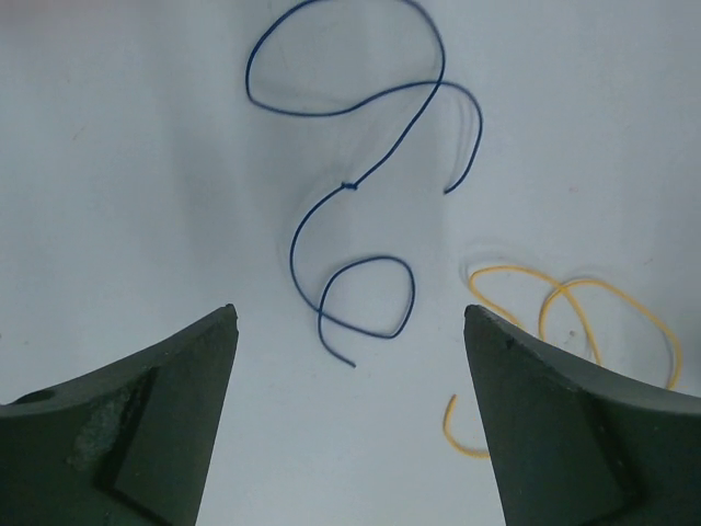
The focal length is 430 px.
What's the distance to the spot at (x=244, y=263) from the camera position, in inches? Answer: 9.4 in
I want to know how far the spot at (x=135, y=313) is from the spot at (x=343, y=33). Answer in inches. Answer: 7.5 in
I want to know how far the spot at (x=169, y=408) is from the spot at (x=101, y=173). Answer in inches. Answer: 7.0 in
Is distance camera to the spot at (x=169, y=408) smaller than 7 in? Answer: Yes
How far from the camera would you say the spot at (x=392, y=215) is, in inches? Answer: 9.3 in
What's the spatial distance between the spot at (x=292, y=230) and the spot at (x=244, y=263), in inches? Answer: 1.3 in
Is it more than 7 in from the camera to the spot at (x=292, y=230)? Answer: Yes
